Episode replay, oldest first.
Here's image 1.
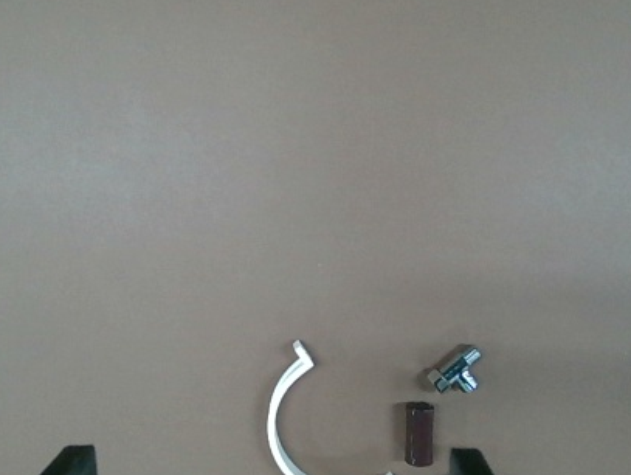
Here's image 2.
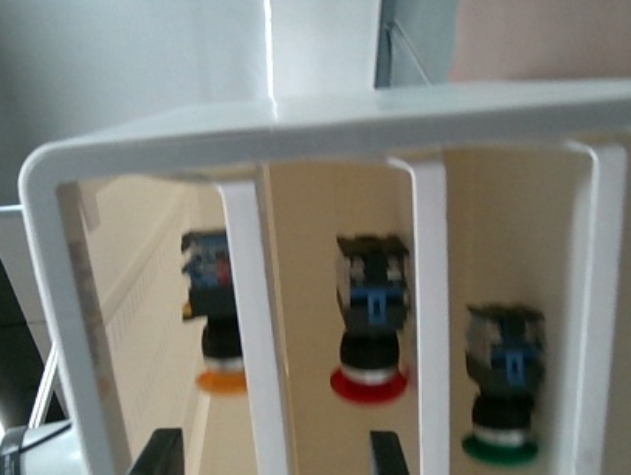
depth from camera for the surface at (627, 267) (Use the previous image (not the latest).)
63.9 centimetres

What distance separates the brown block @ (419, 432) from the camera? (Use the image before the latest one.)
61.8 centimetres

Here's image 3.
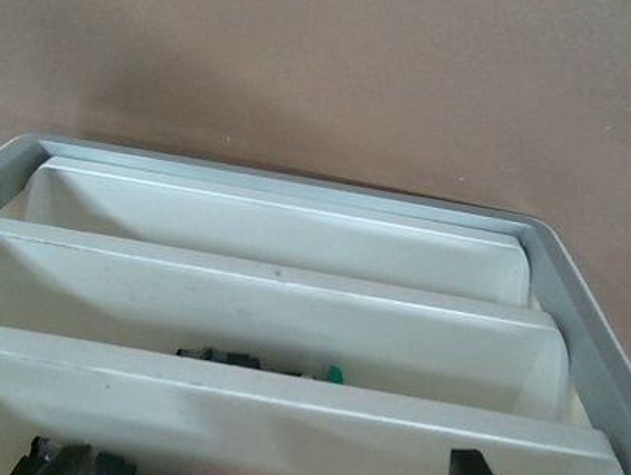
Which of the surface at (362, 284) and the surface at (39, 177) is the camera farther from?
The surface at (39, 177)

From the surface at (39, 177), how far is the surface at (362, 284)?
17.2 centimetres

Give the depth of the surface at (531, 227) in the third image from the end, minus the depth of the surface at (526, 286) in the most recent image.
34.0 centimetres

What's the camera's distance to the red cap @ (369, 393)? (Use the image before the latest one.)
29.6 centimetres

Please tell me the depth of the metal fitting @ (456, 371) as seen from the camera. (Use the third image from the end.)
61.8 centimetres

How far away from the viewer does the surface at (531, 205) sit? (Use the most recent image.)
31.9 centimetres

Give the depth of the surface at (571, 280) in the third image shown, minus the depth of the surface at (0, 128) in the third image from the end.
-34.5 centimetres

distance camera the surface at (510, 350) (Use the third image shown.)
25.4 centimetres

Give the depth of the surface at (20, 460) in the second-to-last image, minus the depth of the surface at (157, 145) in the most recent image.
30.0 centimetres

